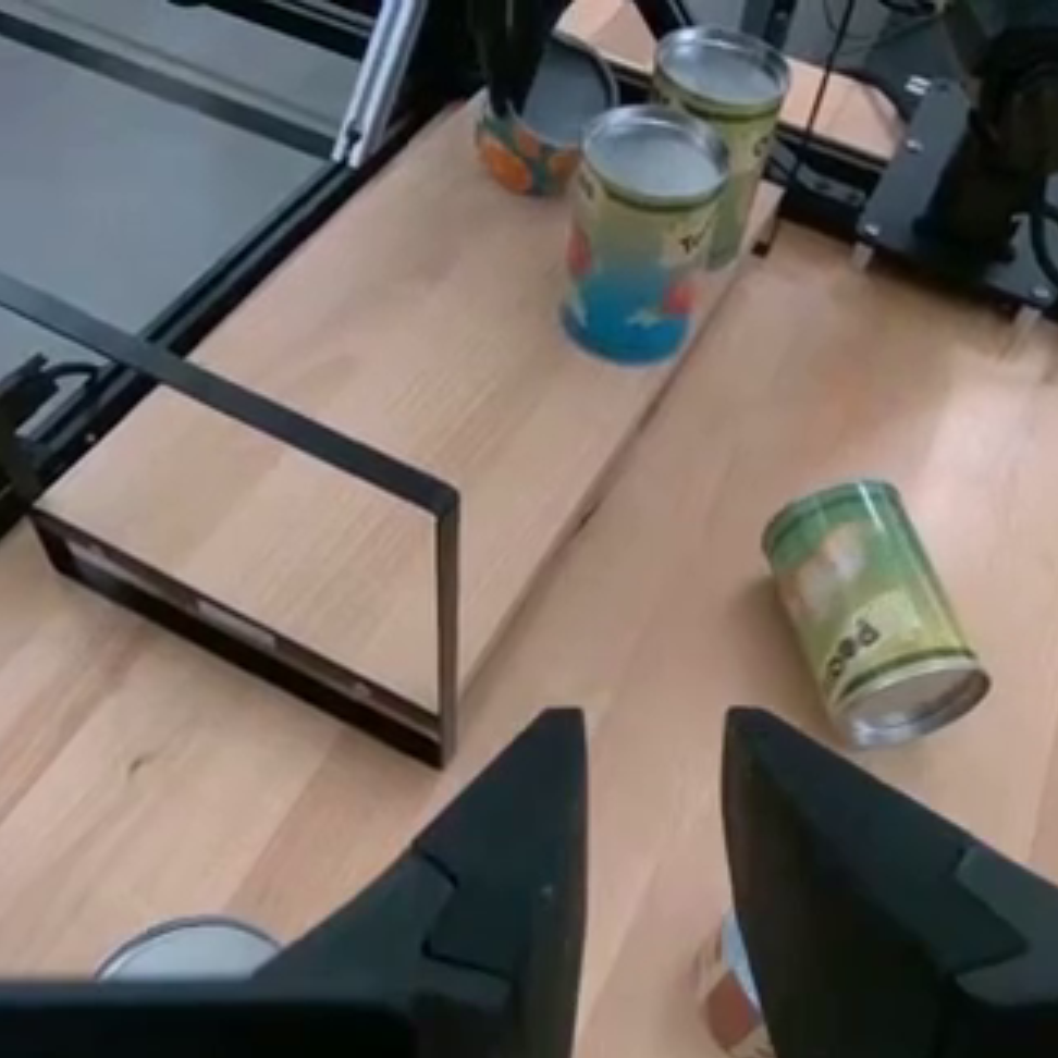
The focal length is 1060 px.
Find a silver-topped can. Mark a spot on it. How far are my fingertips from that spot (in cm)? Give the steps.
Where the fingertips would meet: at (662, 767), depth ≈ 10.9 cm
Silver-topped can: at (648, 184), depth ≈ 44.7 cm
Forward = object depth - fingertip depth = 44.7 - 10.9 = 33.8 cm
Right of the fingertips ≈ 2.7 cm
Down from the fingertips ≈ -18.9 cm
Distance = √(forward² + right² + down²) = √(33.8² + 2.7² + (-18.9)²) = 38.8 cm
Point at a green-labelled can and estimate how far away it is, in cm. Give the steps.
Pixel: (880, 638)
Opposite edges: (811, 497), (926, 731)
Apparent size = √((926 - 811)² + (731 - 497)²) = 261 px
Physical size ≈ 11.2 cm
Depth = focal length · physical size / apparent size = 1060 · 11.2 / 261 = 45.5 cm
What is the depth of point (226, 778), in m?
0.43
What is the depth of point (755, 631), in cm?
49.6
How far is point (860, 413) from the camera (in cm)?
58.6
